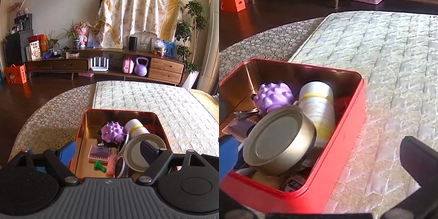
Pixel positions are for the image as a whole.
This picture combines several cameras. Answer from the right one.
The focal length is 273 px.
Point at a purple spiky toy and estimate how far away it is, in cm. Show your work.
Location: (275, 97)
Opposite edges: (254, 103), (290, 88)
Span in the image = sqrt((290 - 254)**2 + (103 - 88)**2) = 39 px
Real span ~ 4.9 cm
Distance = focal length * real span / span in the image = 273 * 4.9 / 39 = 34.3 cm
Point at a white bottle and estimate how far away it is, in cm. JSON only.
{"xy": [316, 106], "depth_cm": 30.5}
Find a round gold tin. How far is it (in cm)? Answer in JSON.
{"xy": [280, 143], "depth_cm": 24.2}
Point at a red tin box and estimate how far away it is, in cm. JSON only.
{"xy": [344, 118], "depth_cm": 27.1}
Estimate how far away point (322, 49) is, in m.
0.517
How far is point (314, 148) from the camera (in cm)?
25.5
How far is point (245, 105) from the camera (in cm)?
39.6
